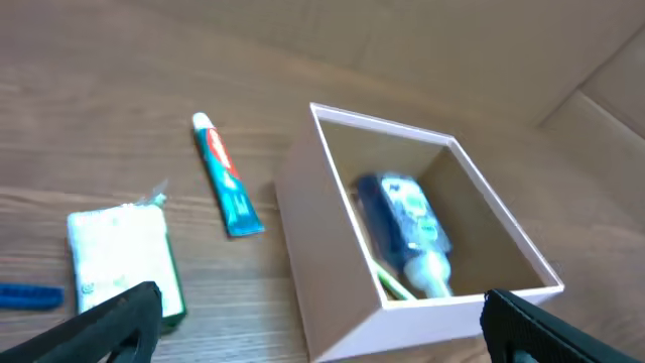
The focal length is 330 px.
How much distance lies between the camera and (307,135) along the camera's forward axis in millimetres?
285

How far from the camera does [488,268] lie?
1.049ft

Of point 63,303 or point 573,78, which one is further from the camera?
point 573,78

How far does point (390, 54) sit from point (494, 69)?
28.4 cm

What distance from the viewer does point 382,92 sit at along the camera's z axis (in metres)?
0.653

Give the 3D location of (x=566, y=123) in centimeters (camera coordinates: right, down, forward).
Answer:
(69.9, -17.0, 93.0)

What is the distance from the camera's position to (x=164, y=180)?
0.959 ft

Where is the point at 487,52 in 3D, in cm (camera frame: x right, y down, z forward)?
(36.5, -28.9, 72.3)

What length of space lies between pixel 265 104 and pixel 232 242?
22.9cm

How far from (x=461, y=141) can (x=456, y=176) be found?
12.78 inches

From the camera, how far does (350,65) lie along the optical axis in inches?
25.86

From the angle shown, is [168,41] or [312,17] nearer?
[168,41]

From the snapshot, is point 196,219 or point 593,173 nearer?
point 196,219

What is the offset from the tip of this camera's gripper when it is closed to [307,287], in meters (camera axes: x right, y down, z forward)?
(-0.011, 0.049, 0.162)

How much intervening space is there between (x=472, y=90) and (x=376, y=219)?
0.604 m

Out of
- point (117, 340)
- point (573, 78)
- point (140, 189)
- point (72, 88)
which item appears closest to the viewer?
point (117, 340)

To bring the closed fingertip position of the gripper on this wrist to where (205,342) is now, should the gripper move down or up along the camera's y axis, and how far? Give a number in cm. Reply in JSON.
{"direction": "down", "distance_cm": 7.4}

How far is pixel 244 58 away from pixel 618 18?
2.801ft

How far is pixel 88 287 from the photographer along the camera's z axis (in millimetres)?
187

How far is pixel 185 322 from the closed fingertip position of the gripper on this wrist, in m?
0.169

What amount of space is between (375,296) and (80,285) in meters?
0.170

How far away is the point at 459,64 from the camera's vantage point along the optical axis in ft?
2.376

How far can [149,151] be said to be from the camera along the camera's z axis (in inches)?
12.11

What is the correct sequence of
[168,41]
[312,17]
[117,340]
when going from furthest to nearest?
1. [312,17]
2. [168,41]
3. [117,340]

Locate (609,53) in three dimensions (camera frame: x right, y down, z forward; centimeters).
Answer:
(72.6, -32.7, 82.3)

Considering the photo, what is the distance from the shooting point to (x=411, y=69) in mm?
703

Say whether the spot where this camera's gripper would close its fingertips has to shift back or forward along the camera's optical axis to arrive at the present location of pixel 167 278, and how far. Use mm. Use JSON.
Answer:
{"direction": "forward", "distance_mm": 115}
